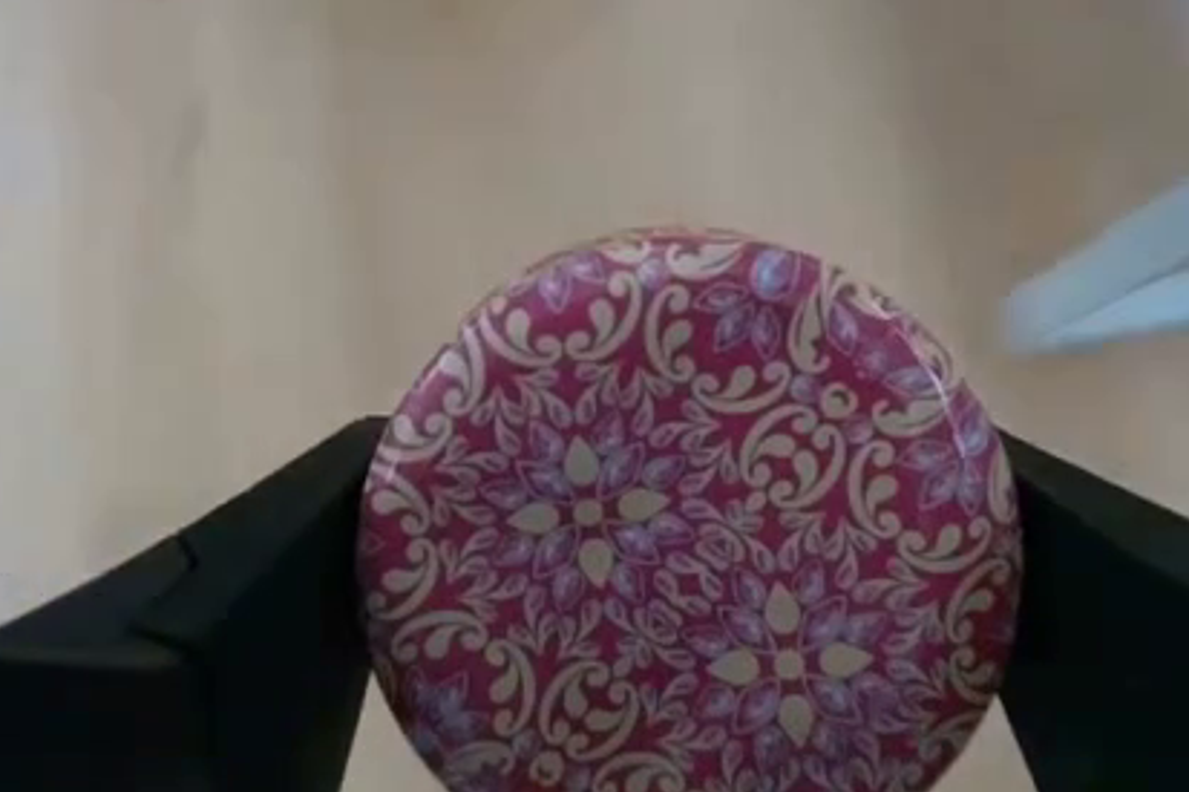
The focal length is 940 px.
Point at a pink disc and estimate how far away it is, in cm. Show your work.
Pixel: (689, 522)
Opposite edges: (364, 528), (1014, 528)
Size in pixels = 1014 - 364 = 650 px
True size ≈ 5.6 cm
Depth = focal length · true size / size in pixels = 940 · 5.6 / 650 = 8.1 cm
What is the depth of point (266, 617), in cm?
6.9
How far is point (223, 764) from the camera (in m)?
0.063
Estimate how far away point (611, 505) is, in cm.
7.9
